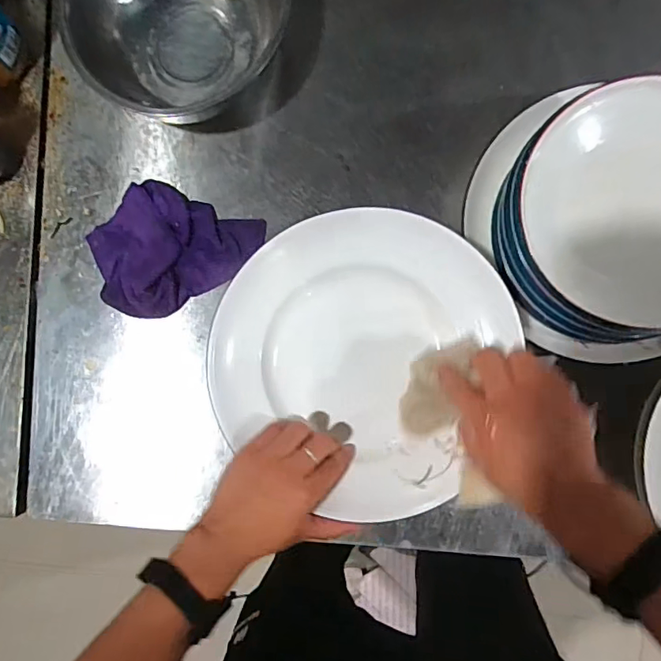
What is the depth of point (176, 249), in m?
0.591
